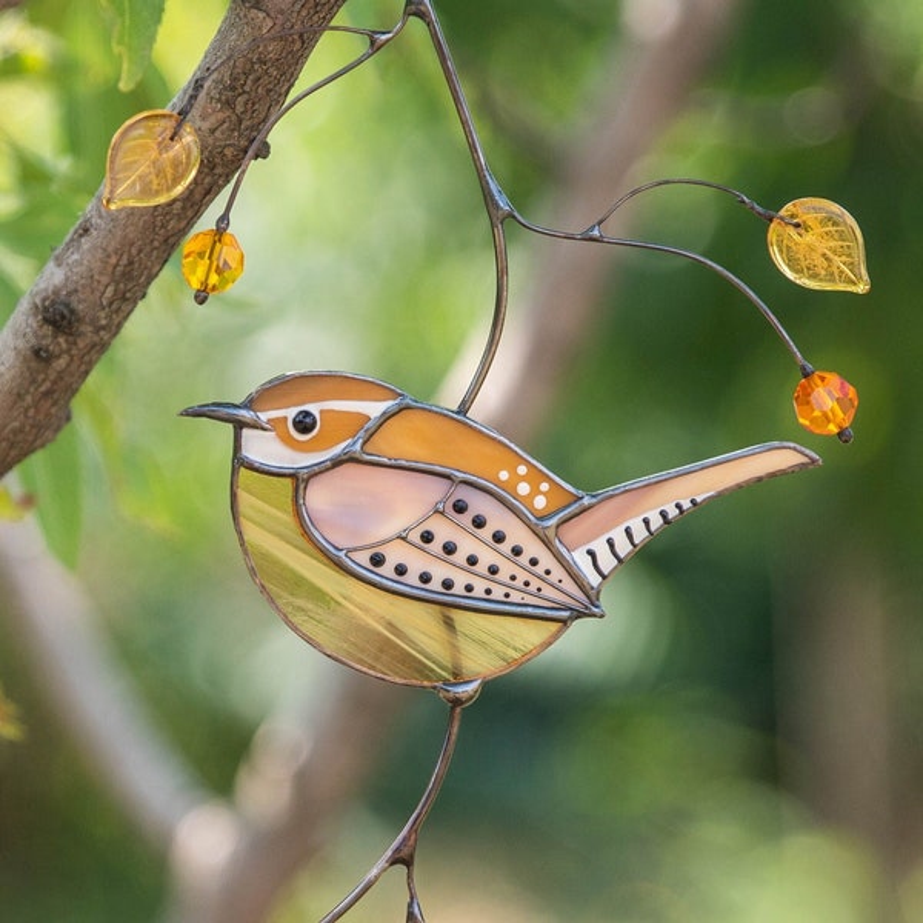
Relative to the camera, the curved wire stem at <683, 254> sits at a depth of 33.3 cm.
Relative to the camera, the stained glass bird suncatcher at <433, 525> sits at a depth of 33.7 cm.
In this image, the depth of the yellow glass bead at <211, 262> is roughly 32.4 cm.
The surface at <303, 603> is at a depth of 34.1 cm.
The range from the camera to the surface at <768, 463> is 33.9 cm.
